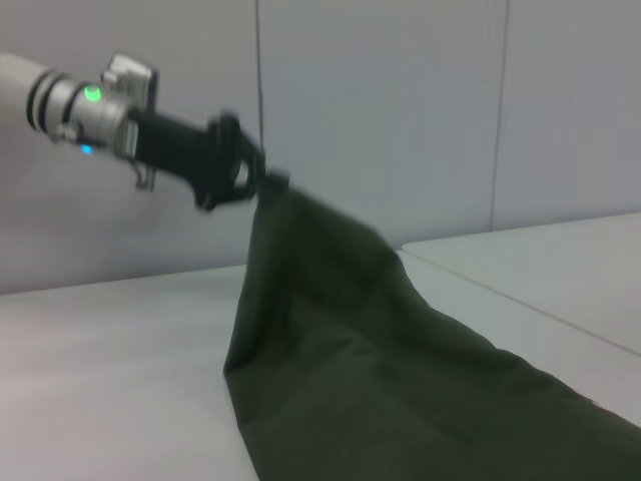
Query: What's the camera depth reading for the shirt at [401, 381]? Give it in cm. Leave out the unit.
Result: 47.0
Query: What's the camera depth reading for the spot at pixel [315, 323]? Give it in cm. Leave out the unit.
Result: 55.6
Query: What's the camera depth reading for the spot at pixel [163, 336]? Give it in cm. Leave out the unit.
Result: 57.6
Query: What's the camera depth reading for the spot at pixel [270, 50]? Give it in cm. Leave out the unit.
Result: 77.8
Query: What's the camera depth reading for the spot at pixel [289, 139]? Give it in cm. Leave out the unit.
Result: 81.7
Query: What's the camera depth reading for the spot at pixel [126, 441]? Give it in cm. Leave out the unit.
Result: 40.4
Query: Which one's nearer, the spot at pixel [275, 281] or the spot at pixel [135, 23]?
Result: spot at pixel [275, 281]
Query: Distance from the shirt at [401, 381] to the spot at pixel [126, 441]? Give it in cm. Leave out the unit.
Result: 20.2
